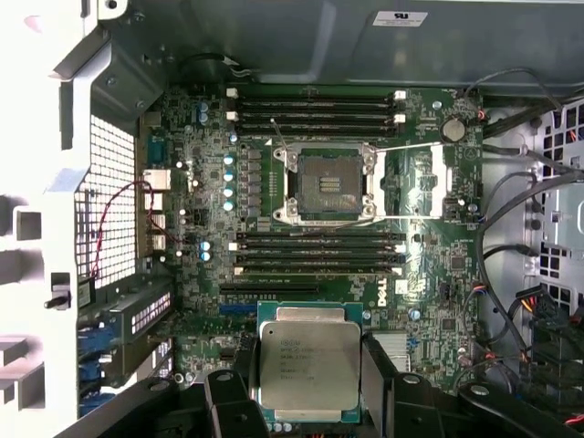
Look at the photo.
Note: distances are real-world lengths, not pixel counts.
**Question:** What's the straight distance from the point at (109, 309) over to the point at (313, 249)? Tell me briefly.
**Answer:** That's roughly 17.4 centimetres.

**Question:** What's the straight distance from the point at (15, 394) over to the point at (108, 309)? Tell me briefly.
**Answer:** That's roughly 17.5 centimetres.

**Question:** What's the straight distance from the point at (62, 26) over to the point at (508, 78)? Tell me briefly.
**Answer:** That's roughly 33.7 centimetres.

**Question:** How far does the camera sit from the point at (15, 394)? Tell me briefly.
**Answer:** I'd estimate 31.0 centimetres.

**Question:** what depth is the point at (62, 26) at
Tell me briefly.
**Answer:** The depth is 18.1 centimetres.

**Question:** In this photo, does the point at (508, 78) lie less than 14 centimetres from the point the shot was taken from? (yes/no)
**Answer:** no

